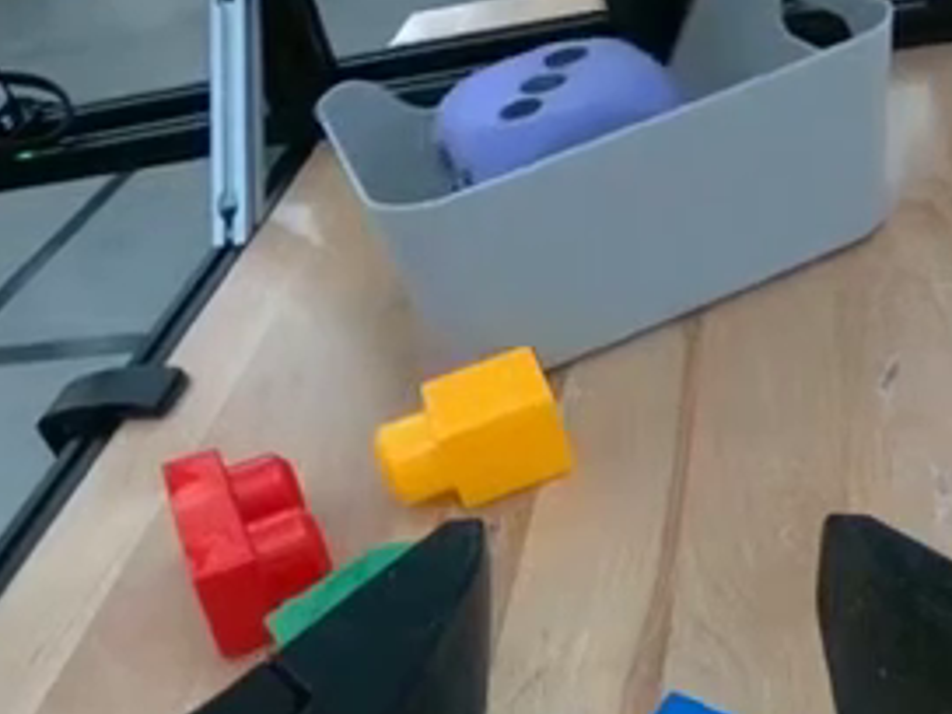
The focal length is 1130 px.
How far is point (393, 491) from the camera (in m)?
0.37
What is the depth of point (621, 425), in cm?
37.4
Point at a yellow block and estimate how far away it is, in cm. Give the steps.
Location: (477, 425)
Opposite edges: (384, 472), (557, 404)
Size in pixels = √((557 - 384)² + (472 - 404)²) = 186 px
True size ≈ 5.7 cm
Depth = focal length × true size / size in pixels = 1130 × 5.7 / 186 = 34.6 cm
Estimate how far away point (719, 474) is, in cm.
34.4
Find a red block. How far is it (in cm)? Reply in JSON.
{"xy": [239, 537], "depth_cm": 32.6}
